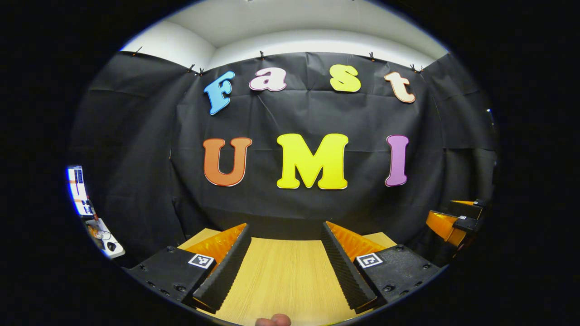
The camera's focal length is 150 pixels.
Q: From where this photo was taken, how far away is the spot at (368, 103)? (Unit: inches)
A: ~19.0 inches
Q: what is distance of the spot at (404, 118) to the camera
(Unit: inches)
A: ~17.6 inches
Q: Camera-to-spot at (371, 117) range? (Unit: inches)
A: ~19.2 inches
